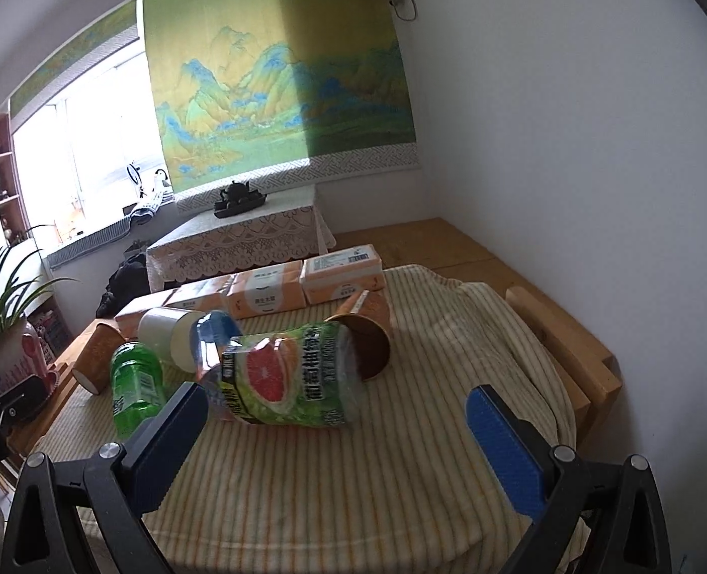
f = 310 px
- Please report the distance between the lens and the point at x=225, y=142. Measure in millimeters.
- 1546 millimeters, roughly.
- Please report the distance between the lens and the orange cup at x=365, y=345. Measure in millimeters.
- 280 millimeters, roughly.
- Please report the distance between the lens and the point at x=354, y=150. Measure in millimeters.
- 1656 millimeters, roughly.
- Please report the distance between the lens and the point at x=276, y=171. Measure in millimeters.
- 1659 millimeters, roughly.
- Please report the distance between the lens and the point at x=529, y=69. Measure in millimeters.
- 672 millimeters, roughly.
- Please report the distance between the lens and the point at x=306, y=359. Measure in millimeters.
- 213 millimeters, roughly.
